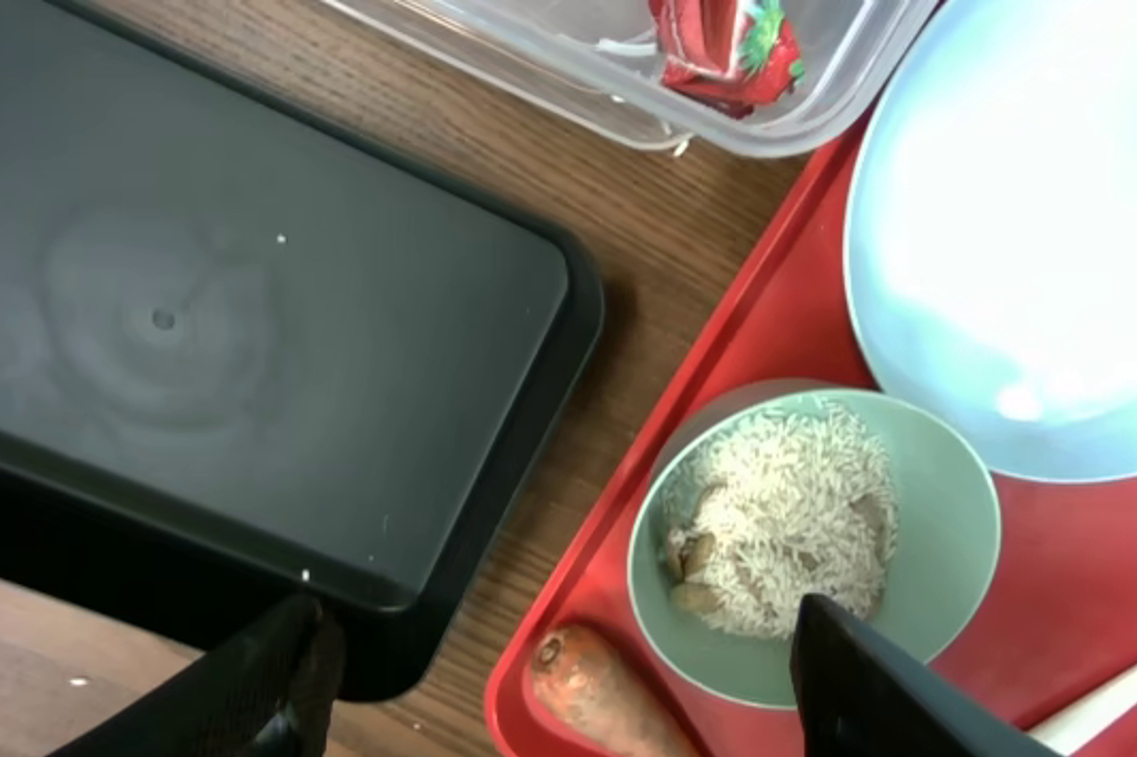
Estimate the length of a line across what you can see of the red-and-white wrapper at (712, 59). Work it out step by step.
True size ≈ 2.8 cm
Edges: (664, 59), (798, 59)
Size in pixels = 798 - 664 = 134 px
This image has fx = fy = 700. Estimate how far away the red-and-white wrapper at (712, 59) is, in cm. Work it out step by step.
Depth = focal length × true size / size in pixels = 700 × 2.8 / 134 = 14.6 cm
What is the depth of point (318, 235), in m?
0.233
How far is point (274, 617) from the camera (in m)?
0.082
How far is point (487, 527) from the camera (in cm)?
23.7
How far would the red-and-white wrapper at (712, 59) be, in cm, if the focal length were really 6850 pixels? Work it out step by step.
Depth = focal length × true size / size in pixels = 6850 × 2.8 / 134 = 143.1 cm
